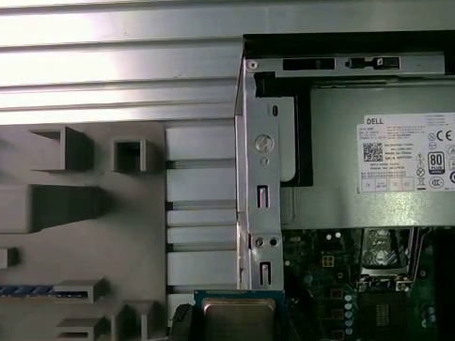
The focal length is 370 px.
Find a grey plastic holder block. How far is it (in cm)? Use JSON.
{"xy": [74, 331], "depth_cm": 32.5}
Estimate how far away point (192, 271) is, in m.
0.354
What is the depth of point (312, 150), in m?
0.200
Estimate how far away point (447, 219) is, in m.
0.198
